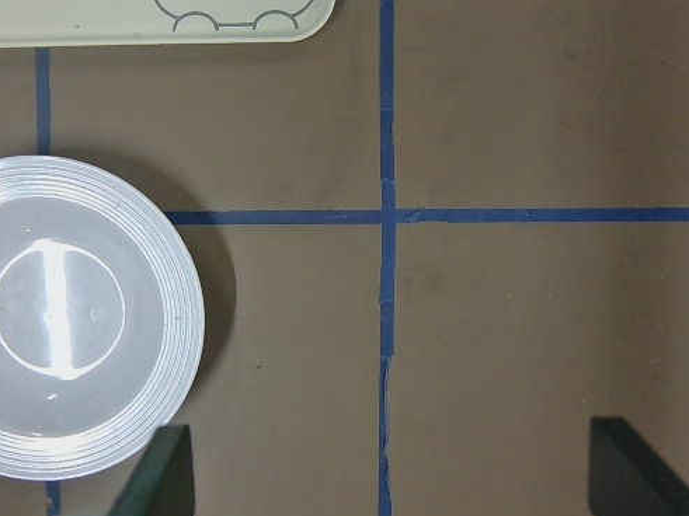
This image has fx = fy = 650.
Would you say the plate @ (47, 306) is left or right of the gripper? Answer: left
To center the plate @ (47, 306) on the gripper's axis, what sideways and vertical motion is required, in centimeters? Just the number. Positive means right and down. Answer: -22.3, 5.3
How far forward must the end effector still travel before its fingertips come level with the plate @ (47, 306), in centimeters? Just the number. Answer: 30.5
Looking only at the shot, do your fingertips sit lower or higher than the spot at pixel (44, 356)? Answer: lower
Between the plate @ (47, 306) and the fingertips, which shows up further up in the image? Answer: the plate @ (47, 306)
